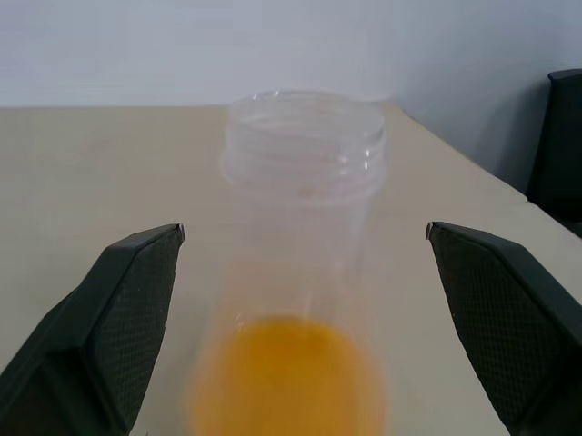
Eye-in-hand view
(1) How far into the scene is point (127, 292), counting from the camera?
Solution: 6.6 centimetres
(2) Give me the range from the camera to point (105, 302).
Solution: 6.0 centimetres
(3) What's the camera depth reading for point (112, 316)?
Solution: 6.1 centimetres
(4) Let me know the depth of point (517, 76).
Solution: 79.5 centimetres
